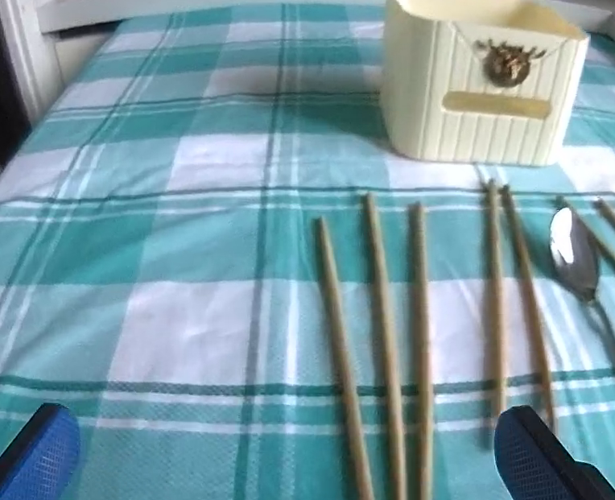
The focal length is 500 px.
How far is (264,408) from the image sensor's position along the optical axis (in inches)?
9.62

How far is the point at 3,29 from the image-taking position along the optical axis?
656mm

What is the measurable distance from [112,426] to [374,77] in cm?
46.0

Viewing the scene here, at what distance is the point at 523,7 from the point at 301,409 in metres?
0.429

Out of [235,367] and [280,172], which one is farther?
[280,172]

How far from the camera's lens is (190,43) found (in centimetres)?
64.3

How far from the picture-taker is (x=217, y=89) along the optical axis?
522 millimetres

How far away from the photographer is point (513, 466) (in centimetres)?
10.0

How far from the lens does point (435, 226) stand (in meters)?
0.352

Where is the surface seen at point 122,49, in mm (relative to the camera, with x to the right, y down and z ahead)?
(-262, -291, 641)

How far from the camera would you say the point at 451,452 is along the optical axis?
22.5 centimetres

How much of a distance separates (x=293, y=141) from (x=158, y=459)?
29.7 centimetres

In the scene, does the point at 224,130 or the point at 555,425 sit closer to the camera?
the point at 555,425

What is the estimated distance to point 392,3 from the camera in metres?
0.387

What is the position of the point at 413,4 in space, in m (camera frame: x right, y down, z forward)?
(0.103, -0.234, 0.428)

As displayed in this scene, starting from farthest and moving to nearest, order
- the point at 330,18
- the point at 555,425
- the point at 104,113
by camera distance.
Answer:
the point at 330,18 → the point at 104,113 → the point at 555,425

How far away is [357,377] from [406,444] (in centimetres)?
4.7

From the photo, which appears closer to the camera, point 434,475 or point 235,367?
point 434,475

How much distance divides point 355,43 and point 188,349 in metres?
0.507

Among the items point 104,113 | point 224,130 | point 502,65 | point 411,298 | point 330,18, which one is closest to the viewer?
point 411,298

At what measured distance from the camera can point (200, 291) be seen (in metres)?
0.305

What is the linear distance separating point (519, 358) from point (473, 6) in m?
0.345

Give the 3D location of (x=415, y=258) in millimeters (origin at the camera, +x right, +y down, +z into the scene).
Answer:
(72, 5, 325)
